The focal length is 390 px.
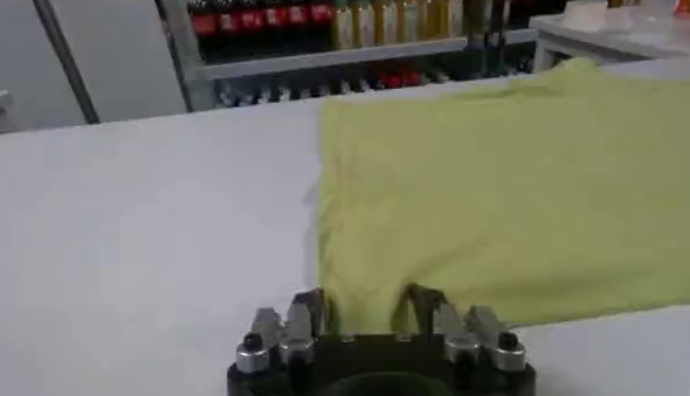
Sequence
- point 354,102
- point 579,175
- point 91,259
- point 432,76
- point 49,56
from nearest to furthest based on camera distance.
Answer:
point 91,259
point 579,175
point 354,102
point 432,76
point 49,56

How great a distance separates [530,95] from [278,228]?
40.9cm

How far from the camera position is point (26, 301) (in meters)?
0.264

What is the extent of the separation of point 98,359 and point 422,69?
149.7 cm

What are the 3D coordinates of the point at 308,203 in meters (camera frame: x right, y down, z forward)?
(-0.033, 0.005, 0.347)

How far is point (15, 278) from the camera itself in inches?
11.35

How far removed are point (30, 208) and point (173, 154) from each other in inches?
5.95

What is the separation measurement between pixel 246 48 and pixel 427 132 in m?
1.009

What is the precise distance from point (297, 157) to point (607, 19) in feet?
3.548

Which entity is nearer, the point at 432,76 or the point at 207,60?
the point at 207,60

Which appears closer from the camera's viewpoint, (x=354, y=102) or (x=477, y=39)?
(x=354, y=102)

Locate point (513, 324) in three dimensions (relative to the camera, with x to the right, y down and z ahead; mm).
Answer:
(97, 73, 219)

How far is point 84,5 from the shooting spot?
64.06 inches

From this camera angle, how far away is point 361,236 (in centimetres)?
29.2

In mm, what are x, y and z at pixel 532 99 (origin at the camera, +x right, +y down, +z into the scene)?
(247, -129, 509)

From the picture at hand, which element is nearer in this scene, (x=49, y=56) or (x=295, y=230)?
(x=295, y=230)

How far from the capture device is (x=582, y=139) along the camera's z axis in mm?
400

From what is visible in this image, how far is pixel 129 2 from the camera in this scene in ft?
5.371

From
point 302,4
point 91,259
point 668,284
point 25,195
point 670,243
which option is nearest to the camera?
point 668,284

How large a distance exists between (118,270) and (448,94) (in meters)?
0.468

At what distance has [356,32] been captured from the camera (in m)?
1.262

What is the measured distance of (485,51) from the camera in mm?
1228

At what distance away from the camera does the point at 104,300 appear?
260mm
